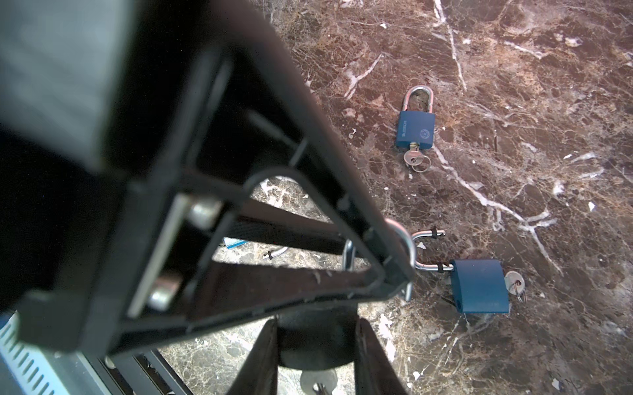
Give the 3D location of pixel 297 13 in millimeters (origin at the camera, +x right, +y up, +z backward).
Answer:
(-23, 248, -305)

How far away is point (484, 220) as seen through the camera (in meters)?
0.224

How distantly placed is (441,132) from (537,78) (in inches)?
4.69

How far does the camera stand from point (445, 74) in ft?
0.852

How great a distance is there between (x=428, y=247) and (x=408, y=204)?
4.5cm

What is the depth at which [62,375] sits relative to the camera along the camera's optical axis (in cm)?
24.4

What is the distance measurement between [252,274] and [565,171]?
319 millimetres

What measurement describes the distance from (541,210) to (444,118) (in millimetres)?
127

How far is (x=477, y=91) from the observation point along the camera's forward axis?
0.251 m

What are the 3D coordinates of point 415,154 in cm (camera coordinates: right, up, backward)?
(10.9, 5.0, -23.7)

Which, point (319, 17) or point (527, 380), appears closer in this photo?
point (527, 380)

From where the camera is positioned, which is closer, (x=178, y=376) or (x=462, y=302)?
(x=462, y=302)

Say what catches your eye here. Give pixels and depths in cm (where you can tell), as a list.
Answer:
- open padlock (477,290): 19.8 cm
- held padlock (408,244)
- key (316,379)
- shut padlock (416,126): 23.7 cm

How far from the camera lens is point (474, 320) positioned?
209 mm

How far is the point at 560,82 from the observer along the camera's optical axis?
0.791ft

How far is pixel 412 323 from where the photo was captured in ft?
0.703

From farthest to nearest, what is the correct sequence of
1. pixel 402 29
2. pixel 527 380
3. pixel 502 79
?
pixel 402 29 > pixel 502 79 > pixel 527 380

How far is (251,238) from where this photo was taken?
0.085 metres
